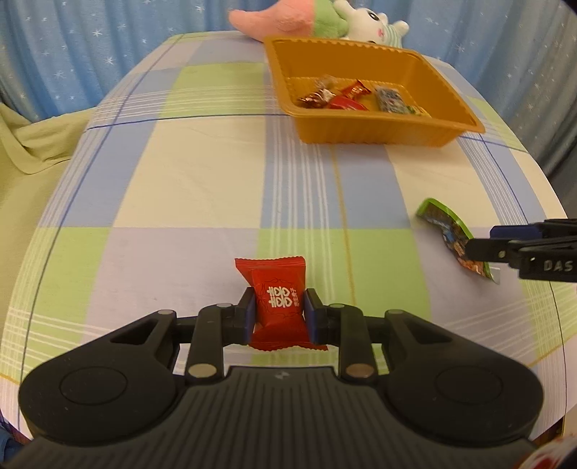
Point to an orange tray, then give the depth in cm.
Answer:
(360, 133), 28.6 cm

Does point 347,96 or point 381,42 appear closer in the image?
point 347,96

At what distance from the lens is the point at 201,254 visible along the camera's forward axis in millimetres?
221

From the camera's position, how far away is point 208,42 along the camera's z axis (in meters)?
0.50

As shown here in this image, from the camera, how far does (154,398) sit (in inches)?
1.83

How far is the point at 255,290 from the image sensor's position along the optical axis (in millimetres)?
148

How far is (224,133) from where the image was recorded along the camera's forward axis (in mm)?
307

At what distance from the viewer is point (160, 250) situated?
8.67 inches

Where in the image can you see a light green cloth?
(32, 151)

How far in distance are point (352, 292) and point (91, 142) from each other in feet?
1.25

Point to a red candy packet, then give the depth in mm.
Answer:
[275,294], 147 mm

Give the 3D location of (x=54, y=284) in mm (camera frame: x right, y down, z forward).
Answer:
(-223, 55, 189)

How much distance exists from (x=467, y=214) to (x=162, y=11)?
86.1 centimetres

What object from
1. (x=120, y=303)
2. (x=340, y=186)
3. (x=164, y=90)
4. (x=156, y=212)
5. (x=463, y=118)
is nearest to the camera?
(x=120, y=303)

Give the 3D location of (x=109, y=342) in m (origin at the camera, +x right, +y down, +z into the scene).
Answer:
(-0.052, 0.034, 0.064)

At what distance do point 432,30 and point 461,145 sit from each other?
0.52m

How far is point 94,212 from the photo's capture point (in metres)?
0.24

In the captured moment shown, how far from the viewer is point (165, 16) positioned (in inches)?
21.05

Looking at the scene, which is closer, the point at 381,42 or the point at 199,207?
the point at 199,207

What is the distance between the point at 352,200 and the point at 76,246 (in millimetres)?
286
